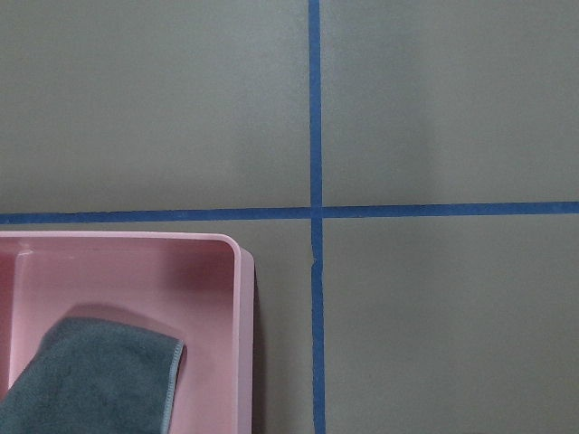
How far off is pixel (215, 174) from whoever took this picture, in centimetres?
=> 38.3 centimetres
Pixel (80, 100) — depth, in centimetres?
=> 40.0 centimetres
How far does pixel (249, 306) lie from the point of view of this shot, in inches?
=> 13.5 inches
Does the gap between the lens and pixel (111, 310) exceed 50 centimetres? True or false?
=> false
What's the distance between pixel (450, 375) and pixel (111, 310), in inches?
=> 12.0 inches
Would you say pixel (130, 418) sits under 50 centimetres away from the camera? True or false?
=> true
